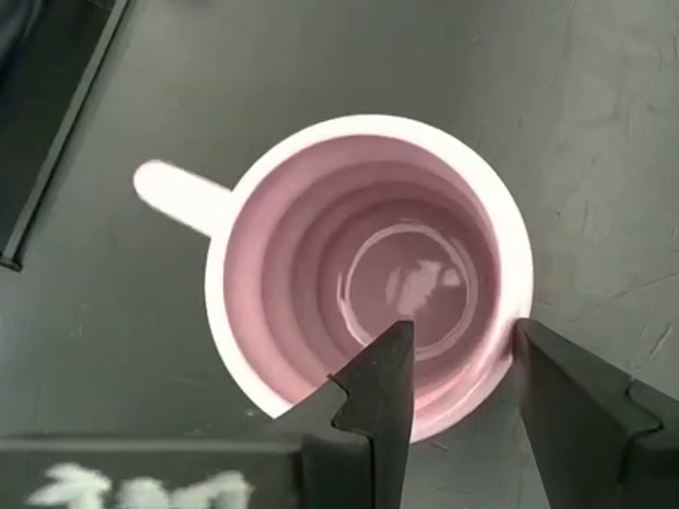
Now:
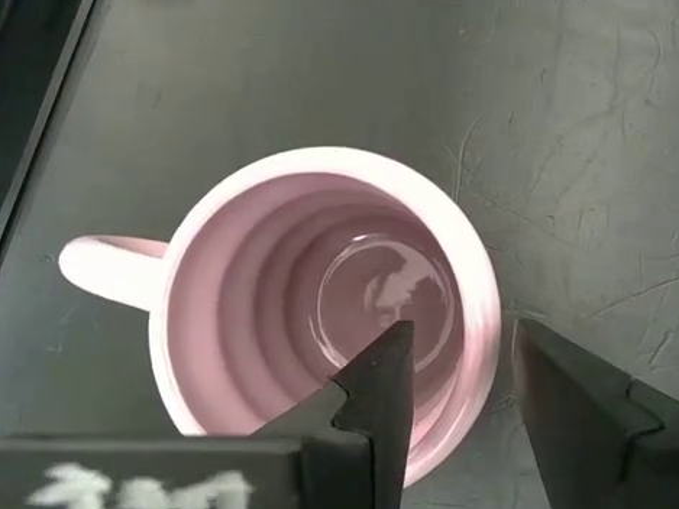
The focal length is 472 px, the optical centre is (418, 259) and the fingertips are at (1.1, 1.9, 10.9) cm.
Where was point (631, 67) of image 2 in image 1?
[635, 75]
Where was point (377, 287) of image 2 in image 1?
[399, 275]
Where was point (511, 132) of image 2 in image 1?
[521, 133]
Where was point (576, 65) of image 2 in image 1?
[583, 74]
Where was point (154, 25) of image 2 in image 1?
[183, 27]
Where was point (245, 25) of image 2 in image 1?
[271, 27]
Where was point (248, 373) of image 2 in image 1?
[292, 346]
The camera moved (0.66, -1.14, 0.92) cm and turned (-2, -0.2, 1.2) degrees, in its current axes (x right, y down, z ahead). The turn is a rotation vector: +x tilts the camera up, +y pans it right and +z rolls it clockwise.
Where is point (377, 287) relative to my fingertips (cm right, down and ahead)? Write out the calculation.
Match in image 1: (399, 275)
Lens distortion: small
Corrected for the turn = (399, 275) rotated by (2, 0.2, -1.2) degrees = (401, 259)
Disparity in y = 259 - 287 = -28 px
Pixels from centre = 259 - 259 = 0 px
Depth = (focal length * move down - pixels from centre * move ahead) / disparity = (472 * (-1.14) - 0 * 0.92) / (-28) = (-538.08 - 0) / (-28) = -538.08 / (-28) = 19.2 cm
Right of the camera = (x - centre x) * depth / focal length = (377 - 418) * 19.2 / 472 = -1.7 cm
Down from the camera = (y - centre y) * depth / focal length = (287 - 259) * 19.2 / 472 = 1.1 cm
Offset = (right, down, depth) - fingertips = (-1.7, 1.1, 19.2) - (1.1, 1.9, 10.9) = (-2.8, -0.8, 8.3) cm
Is that point where the fingertips would close? no
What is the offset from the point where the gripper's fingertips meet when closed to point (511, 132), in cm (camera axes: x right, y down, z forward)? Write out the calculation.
Match in image 1: (521, 133)
Lens distortion: small
Corrected for the turn = (521, 133) rotated by (2, 0.2, -1.2) degrees = (521, 113)
Disparity in y = 113 - 132 = -19 px
Pixels from centre = 113 - 259 = -146 px
Depth = (focal length * move down - pixels from centre * move ahead) / disparity = (472 * (-1.14) - (-146) * 0.92) / (-19) = (-538.08 - (-134.32)) / (-19) = -403.76 / (-19) = 21.3 cm
Right of the camera = (x - centre x) * depth / focal length = (511 - 418) * 21.3 / 472 = 4.2 cm
Down from the camera = (y - centre y) * depth / focal length = (132 - 259) * 21.3 / 472 = -5.7 cm
Offset = (right, down, depth) - fingertips = (4.2, -5.7, 21.3) - (1.1, 1.9, 10.9) = (3.1, -7.6, 10.4) cm
Is that point where the fingertips would close? no
